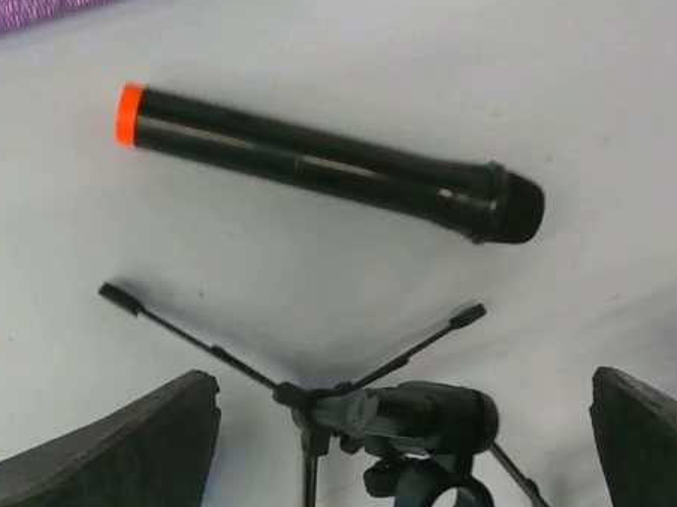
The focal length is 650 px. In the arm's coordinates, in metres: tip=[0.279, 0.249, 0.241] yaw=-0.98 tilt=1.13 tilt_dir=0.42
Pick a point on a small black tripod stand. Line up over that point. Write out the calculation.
Small black tripod stand: pixel (425, 441)
Going straight down, the gripper lands at: (381, 387)
Error right in the image ≈ 0.010 m
Error up in the image ≈ -0.014 m
Image right, in the arm's axes = (cos(yaw), sin(yaw)) = (cos(-0.98), sin(-0.98)) = (0.557, -0.830)
Image up, in the arm's axes = (-sin(yaw), cos(yaw)) = (0.830, 0.557)
Move = error right * image right + error up * image up = 0.010 * (0.557, -0.830) + (-0.014) * (0.830, 0.557) = (-0.006, -0.016) m
New position = tip + move = (0.279, 0.249) + (-0.006, -0.016) = (0.273, 0.233) m
Distance to move = sqrt((-0.006)^2 + (-0.016)^2) = 0.017 m
Lined up before the move (within 0.02 m)? 0.017 < 0.02, so yes
